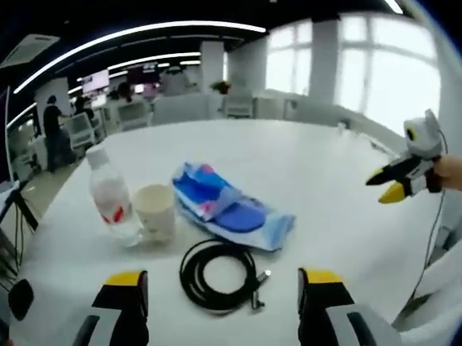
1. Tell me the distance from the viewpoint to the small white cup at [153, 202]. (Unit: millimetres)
258
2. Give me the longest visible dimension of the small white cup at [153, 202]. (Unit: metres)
0.093
